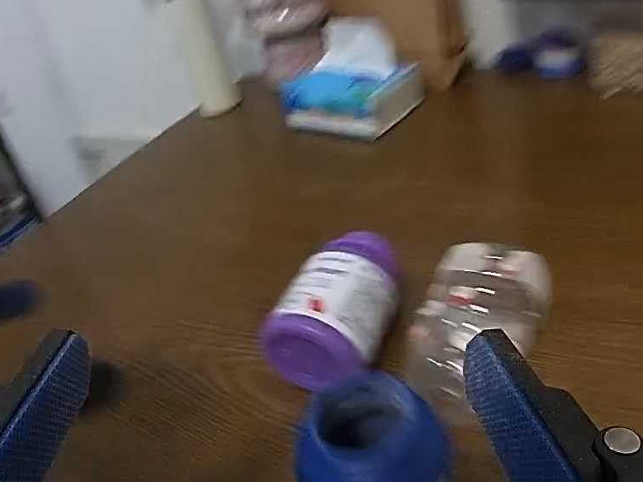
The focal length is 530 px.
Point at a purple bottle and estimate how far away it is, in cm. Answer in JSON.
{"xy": [325, 329], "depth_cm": 27.6}
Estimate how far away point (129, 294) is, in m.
0.452
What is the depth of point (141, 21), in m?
1.067
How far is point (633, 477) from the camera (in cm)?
6.1
